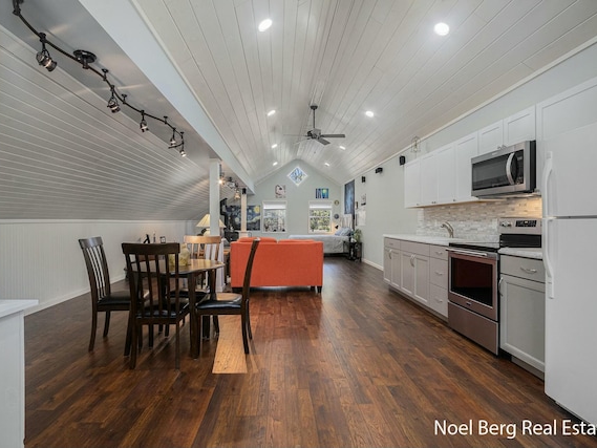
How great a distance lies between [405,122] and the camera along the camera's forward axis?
511 cm

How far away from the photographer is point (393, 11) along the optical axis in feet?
10.1

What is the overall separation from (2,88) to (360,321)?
3667 millimetres

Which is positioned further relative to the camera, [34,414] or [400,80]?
[400,80]

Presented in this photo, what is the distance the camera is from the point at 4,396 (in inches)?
42.1

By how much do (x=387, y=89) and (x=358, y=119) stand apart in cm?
139

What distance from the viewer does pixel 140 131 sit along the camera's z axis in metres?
3.78

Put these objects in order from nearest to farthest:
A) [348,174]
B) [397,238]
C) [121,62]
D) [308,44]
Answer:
1. [121,62]
2. [308,44]
3. [397,238]
4. [348,174]

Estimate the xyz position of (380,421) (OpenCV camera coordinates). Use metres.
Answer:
(0.45, 1.10, 1.78)

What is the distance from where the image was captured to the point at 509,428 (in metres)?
1.76

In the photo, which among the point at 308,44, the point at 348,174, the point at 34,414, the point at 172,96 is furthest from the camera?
the point at 348,174

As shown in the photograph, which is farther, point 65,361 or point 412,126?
point 412,126

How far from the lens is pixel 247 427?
1.71 metres

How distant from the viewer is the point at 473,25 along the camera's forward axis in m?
2.88

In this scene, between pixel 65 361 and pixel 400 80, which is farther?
pixel 400 80

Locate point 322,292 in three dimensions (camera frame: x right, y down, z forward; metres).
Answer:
(0.38, 1.09, 5.09)

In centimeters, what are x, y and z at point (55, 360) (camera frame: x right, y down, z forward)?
(-193, 108, 248)

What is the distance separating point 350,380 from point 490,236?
248 centimetres

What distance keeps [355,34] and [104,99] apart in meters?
2.72

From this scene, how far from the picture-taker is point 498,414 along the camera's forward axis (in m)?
1.87

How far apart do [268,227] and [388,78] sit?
27.3 feet

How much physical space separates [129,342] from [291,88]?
392cm

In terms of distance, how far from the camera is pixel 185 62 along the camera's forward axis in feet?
9.63
